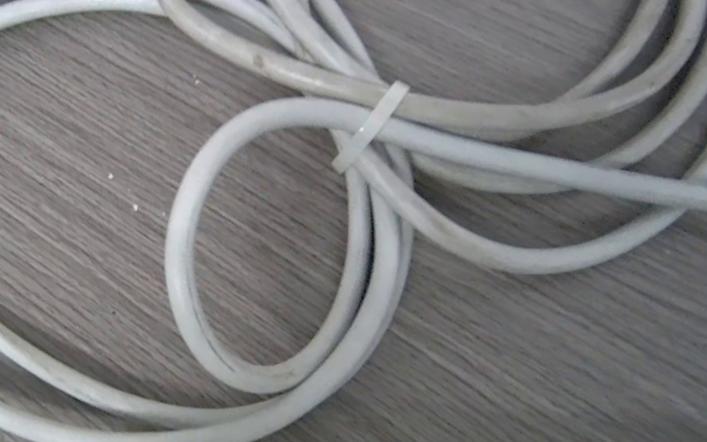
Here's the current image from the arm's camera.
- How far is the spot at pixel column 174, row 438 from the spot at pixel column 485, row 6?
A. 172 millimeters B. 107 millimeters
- A. 172 millimeters
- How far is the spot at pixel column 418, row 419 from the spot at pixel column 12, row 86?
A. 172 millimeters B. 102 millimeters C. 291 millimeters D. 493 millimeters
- A. 172 millimeters
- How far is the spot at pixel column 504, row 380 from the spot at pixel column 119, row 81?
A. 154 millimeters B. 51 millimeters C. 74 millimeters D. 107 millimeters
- A. 154 millimeters
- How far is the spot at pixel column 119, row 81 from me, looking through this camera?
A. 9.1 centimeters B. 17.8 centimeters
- B. 17.8 centimeters
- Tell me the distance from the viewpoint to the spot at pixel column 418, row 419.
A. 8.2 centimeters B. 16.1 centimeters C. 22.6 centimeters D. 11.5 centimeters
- B. 16.1 centimeters
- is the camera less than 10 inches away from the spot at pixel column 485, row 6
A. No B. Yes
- B. Yes
